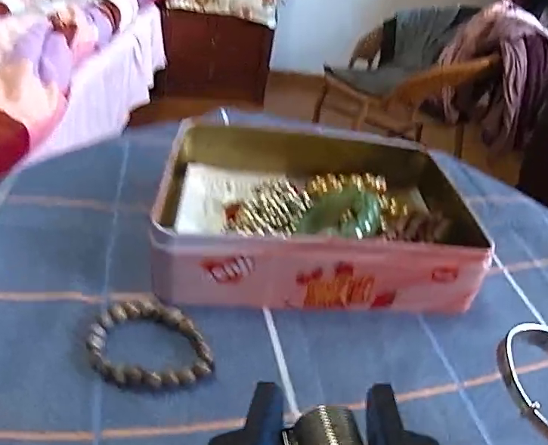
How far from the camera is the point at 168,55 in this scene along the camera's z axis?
2.04 metres

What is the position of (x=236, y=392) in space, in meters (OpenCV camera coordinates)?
(-0.019, 0.079, 0.207)

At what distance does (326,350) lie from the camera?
0.770 feet

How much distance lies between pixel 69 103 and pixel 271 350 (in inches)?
35.09

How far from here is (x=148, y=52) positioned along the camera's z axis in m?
1.73

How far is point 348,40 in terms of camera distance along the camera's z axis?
2403 mm

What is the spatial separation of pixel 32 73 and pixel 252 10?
55.75 inches

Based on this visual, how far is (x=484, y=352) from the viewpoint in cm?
24.4

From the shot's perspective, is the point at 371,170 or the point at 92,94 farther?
the point at 92,94

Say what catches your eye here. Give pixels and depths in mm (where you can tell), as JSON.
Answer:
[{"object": "beaded bracelet", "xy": [150, 343]}, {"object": "open pink tin", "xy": [321, 287], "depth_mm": 252}]

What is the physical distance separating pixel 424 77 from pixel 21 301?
3.619ft

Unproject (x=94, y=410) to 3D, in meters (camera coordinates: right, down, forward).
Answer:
(-0.084, 0.082, 0.187)

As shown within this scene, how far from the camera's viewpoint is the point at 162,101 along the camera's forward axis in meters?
2.10

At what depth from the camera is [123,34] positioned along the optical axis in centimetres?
146.8

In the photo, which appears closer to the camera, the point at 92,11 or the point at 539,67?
the point at 539,67

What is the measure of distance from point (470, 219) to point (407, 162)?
0.10 metres

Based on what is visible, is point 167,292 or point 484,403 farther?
point 167,292

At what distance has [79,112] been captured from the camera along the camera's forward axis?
39.26 inches
